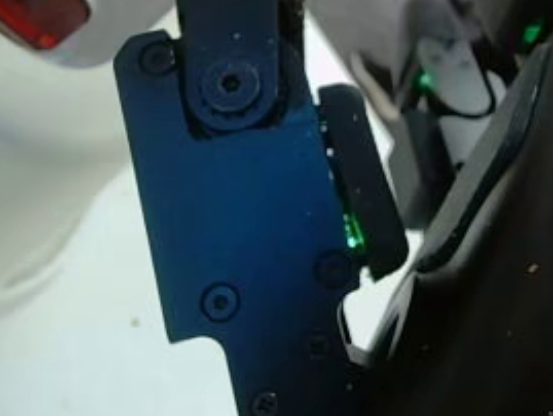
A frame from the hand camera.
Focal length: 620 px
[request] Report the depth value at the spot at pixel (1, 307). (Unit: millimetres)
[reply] 272 millimetres.
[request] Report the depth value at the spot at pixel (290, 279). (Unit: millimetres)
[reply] 74 millimetres.
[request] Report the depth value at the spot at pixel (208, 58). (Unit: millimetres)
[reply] 76 millimetres.
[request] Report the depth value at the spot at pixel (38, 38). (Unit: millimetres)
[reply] 156 millimetres.
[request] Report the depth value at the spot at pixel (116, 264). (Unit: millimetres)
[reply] 313 millimetres.
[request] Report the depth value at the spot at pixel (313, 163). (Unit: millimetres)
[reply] 75 millimetres.
